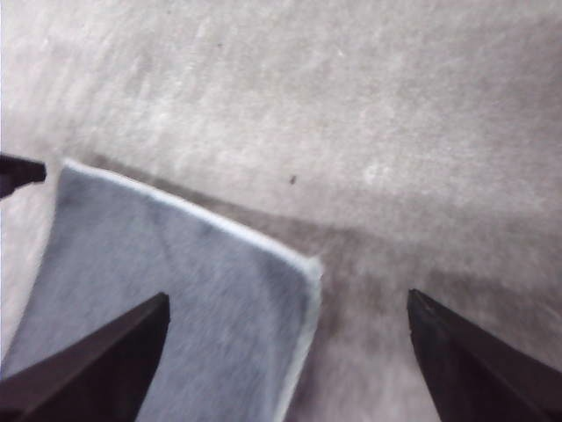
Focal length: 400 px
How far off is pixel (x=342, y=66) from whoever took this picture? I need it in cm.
About 17.8cm.
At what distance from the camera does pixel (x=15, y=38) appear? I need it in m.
I'd estimate 0.465m.
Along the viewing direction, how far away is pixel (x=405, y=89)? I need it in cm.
Somewhere near 15.7cm.
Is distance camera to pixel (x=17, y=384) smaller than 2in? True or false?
false
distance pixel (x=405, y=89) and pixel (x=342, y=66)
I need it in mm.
That's roughly 34mm.
